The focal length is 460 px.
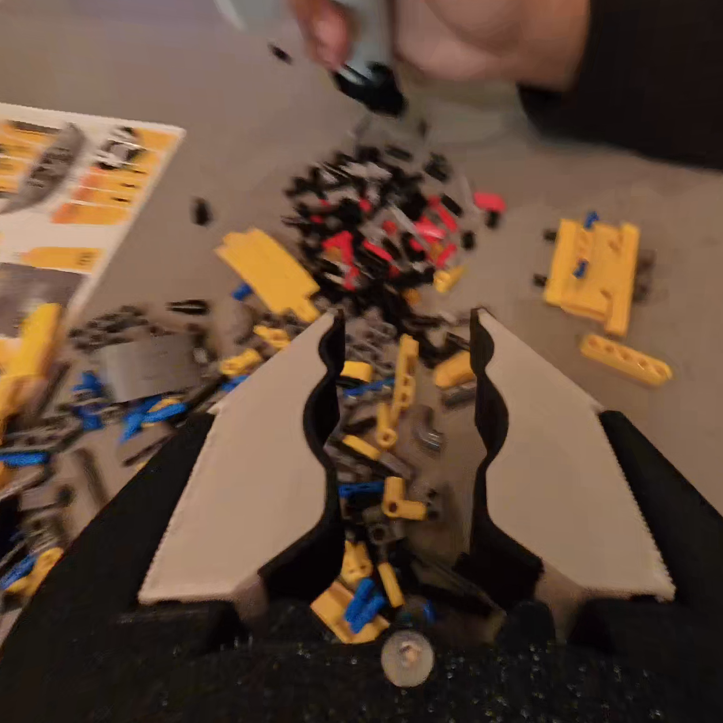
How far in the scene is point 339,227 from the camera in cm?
25.5

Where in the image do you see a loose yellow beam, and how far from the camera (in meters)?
(624, 360), 0.206 meters

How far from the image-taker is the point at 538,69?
228 mm

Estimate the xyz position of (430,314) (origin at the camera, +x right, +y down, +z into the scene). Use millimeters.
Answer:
(37, -24, 231)

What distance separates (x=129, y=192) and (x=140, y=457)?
164mm

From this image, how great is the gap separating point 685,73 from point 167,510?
0.307m

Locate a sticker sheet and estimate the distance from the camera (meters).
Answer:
[8,228], 0.278 meters

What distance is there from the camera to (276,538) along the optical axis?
7.1 cm

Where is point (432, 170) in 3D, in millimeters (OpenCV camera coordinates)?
(44, -113, 270)

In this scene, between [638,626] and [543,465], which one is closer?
[638,626]

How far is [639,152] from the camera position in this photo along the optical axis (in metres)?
0.266

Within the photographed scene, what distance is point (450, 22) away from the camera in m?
0.205

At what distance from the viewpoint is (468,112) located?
0.299m

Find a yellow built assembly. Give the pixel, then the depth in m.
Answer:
(591, 276), 0.224 m

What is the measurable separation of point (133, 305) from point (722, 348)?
0.286m

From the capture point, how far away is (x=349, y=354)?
0.720 feet

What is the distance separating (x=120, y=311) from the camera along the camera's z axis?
0.236 metres

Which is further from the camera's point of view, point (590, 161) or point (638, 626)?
point (590, 161)

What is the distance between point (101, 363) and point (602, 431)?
20.2 centimetres
